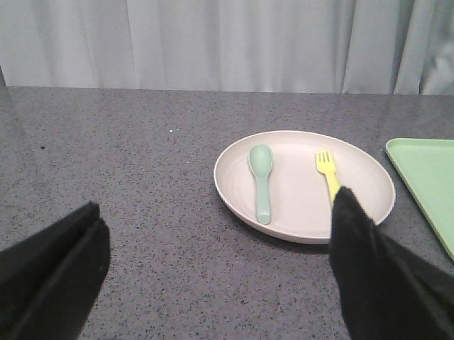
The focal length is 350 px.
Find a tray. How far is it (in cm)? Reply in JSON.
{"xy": [423, 162], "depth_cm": 52.2}
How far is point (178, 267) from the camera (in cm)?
36.0
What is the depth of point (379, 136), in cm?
59.4
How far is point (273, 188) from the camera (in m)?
0.467
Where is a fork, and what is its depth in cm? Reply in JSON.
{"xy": [325, 161], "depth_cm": 50.2}
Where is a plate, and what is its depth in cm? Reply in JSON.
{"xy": [299, 189], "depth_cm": 46.5}
